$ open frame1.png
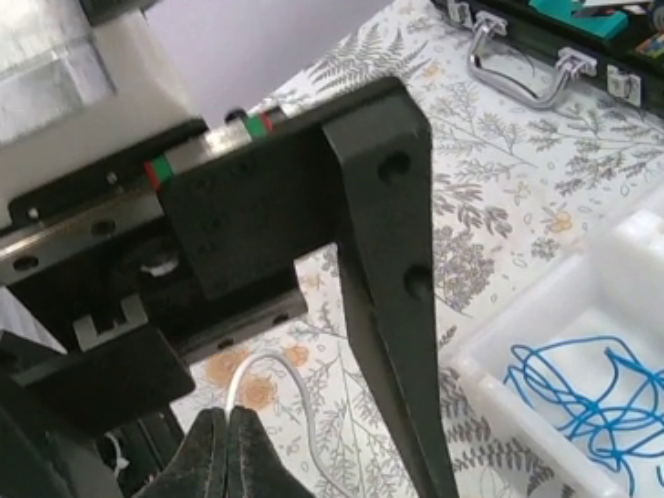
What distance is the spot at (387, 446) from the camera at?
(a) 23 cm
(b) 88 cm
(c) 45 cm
c

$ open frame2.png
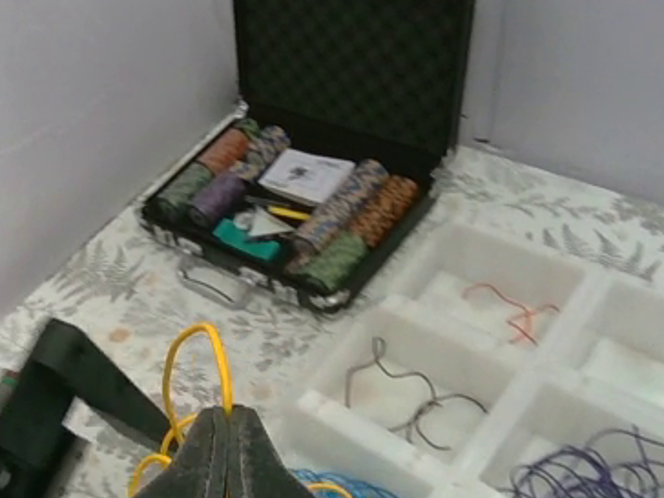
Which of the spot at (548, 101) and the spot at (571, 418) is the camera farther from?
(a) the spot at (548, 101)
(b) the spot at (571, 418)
a

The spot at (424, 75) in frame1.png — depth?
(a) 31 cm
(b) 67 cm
b

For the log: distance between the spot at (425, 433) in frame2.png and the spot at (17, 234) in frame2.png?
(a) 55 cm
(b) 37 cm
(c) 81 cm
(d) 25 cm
a

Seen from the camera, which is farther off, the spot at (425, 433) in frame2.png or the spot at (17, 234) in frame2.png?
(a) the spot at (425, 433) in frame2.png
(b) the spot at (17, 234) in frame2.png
b

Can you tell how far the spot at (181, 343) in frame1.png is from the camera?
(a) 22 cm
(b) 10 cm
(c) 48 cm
a

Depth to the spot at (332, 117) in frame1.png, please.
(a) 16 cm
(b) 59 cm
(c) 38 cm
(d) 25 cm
a

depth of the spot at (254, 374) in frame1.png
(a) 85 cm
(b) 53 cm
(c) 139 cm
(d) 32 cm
b

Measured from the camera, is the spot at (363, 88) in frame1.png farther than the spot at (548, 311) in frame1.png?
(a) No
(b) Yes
a

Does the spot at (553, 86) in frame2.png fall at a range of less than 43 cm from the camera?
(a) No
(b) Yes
a

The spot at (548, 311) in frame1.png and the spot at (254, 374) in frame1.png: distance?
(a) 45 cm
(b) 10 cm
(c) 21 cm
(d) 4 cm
c

